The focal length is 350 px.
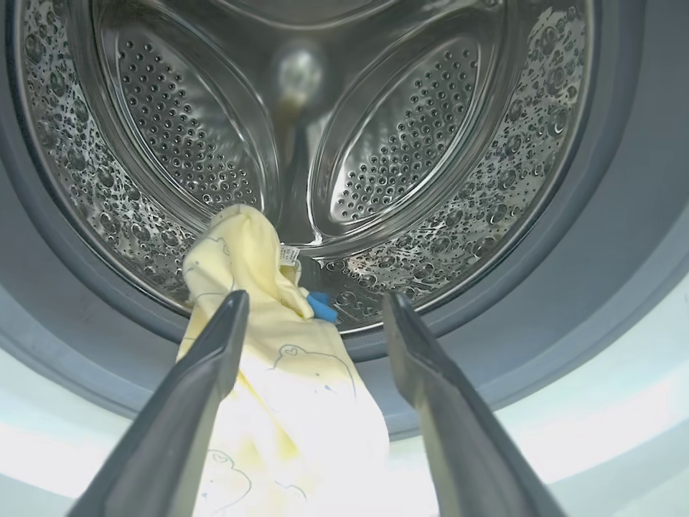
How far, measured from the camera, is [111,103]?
1.290ft

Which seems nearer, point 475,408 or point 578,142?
point 475,408

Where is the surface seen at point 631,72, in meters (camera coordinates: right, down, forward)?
(0.135, -0.087, 0.169)

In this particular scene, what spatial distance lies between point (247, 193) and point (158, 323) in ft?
1.027

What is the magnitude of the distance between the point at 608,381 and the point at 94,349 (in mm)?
277

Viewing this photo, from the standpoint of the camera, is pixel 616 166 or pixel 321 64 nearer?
pixel 616 166

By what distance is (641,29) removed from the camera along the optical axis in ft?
0.512

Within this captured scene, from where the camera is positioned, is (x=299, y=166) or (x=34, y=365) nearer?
(x=34, y=365)

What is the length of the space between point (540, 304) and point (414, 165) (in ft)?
1.135

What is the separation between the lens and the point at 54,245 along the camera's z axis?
17.2 cm

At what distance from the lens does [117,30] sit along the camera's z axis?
35.8cm

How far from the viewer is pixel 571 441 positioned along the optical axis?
9.06 inches

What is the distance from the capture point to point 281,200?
51.0cm

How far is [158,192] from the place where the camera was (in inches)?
18.21

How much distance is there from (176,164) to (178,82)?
107 mm

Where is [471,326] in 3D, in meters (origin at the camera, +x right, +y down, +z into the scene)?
(0.080, 0.043, 0.235)

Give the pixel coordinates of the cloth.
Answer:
[293, 402]

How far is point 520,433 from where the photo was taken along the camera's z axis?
0.747 ft
